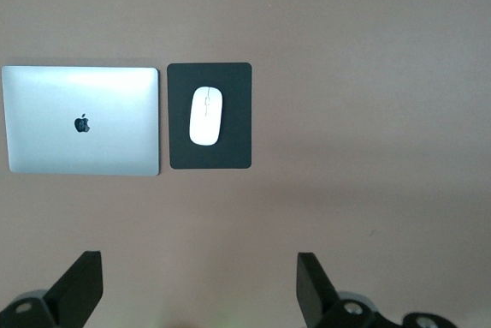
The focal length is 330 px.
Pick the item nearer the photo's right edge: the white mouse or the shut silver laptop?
The white mouse
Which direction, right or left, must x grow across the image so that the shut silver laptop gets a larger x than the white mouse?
Left
